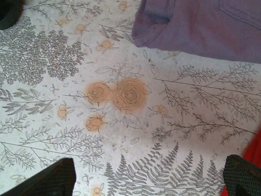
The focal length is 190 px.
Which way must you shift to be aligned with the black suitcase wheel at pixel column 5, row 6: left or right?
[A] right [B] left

B

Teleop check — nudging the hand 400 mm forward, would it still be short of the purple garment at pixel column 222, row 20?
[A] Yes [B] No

B

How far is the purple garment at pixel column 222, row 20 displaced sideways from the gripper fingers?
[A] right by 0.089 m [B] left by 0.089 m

A

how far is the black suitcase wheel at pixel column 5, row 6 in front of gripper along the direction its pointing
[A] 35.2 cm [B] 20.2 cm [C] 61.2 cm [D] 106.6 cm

B

